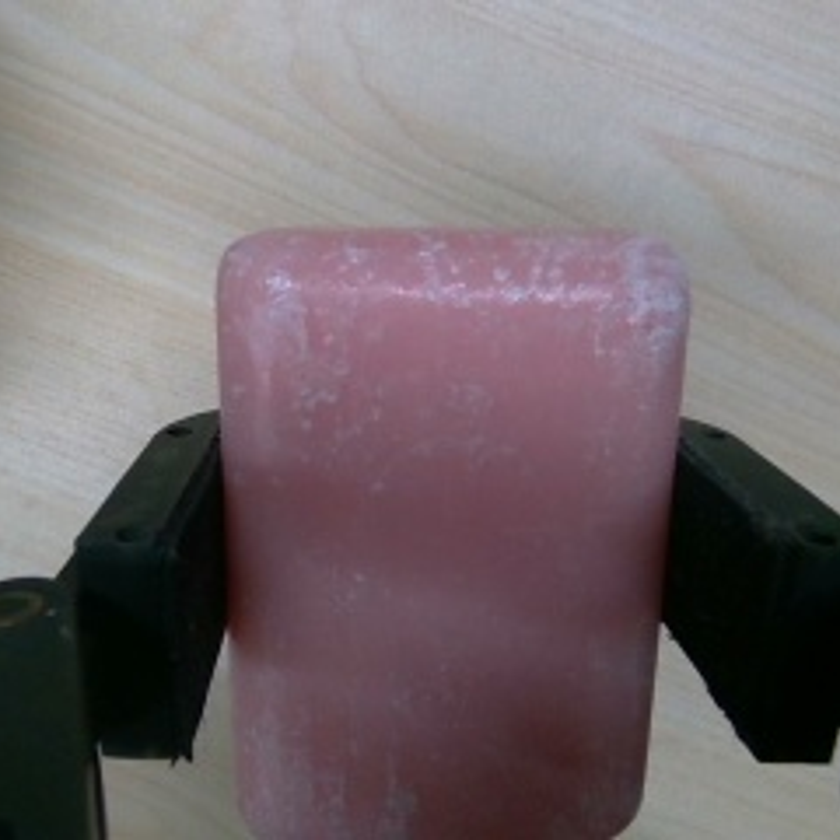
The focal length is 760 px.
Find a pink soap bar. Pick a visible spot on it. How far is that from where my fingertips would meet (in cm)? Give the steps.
Where the fingertips would meet: pixel (429, 463), depth ≈ 11.2 cm
Pink soap bar: pixel (449, 362), depth ≈ 7.8 cm
Ahead = object depth - fingertip depth = 7.8 - 11.2 = -3.4 cm
Right of the fingertips ≈ -0.1 cm
Down from the fingertips ≈ -1.2 cm
Distance = √(ahead² + right² + down²) = √((-3.4)² + (-0.1)² + (-1.2)²) = 3.6 cm
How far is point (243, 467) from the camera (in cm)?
8.4
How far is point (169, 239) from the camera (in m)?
0.170
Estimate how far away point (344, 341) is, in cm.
7.9
